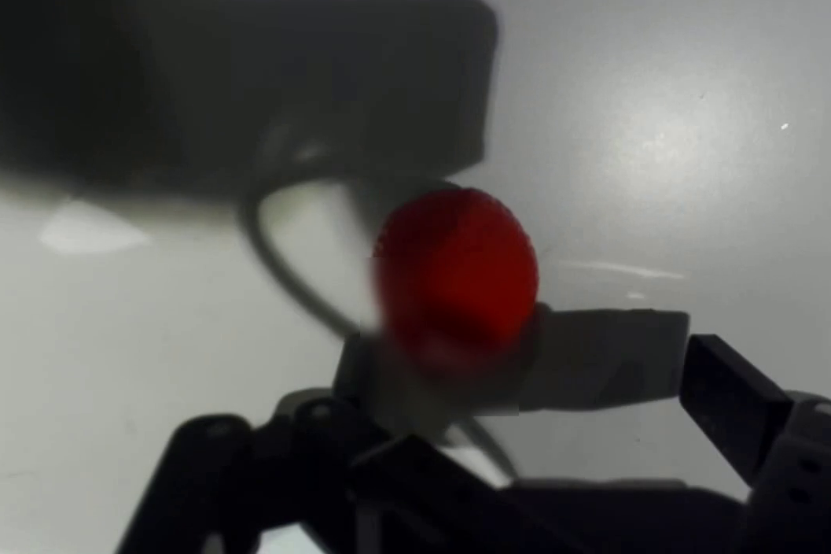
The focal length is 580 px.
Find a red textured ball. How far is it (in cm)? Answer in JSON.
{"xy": [456, 271], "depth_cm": 13.2}
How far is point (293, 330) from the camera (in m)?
0.178
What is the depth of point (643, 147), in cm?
16.4
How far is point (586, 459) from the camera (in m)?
0.190
